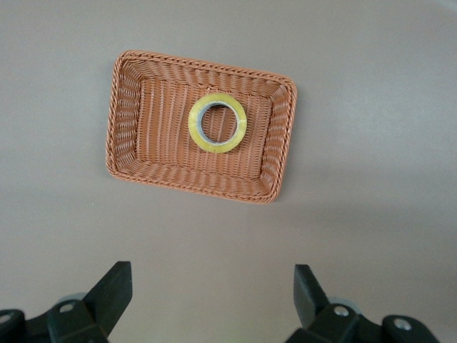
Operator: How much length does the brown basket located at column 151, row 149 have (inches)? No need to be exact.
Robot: I make the brown basket located at column 151, row 149 about 14 in.
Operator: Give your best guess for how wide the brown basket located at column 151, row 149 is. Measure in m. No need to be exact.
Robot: Around 0.24 m, I'd say.
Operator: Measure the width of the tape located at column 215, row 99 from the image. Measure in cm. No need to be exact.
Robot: 11 cm wide.
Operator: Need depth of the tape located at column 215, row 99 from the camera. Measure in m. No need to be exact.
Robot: Its depth is about 0.52 m.
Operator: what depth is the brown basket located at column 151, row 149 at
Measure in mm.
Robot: Around 590 mm.
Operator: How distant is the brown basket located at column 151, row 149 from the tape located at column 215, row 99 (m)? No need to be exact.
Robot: Approximately 0.18 m.
